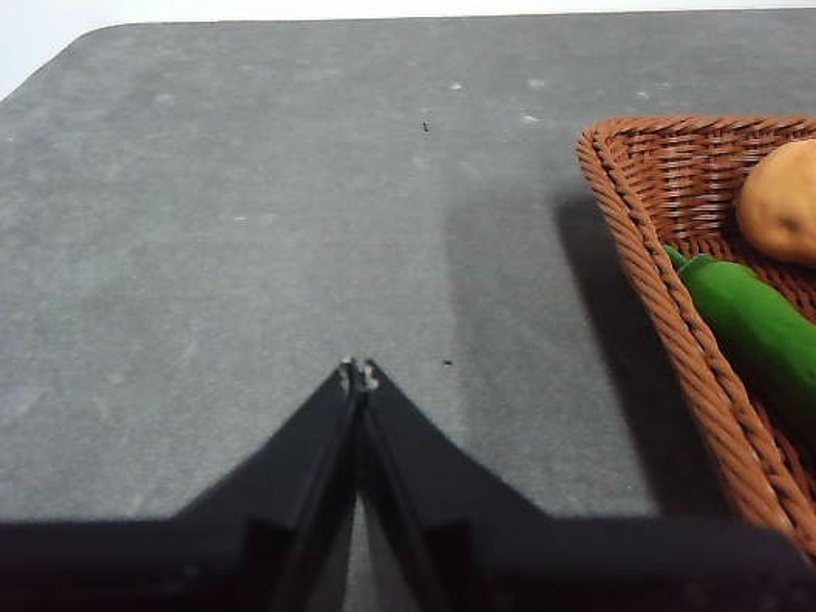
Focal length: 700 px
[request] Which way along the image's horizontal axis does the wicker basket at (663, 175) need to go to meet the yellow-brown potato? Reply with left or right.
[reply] Right.
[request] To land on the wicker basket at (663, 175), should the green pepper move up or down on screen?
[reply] Up.
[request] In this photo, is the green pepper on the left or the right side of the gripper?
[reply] Right.
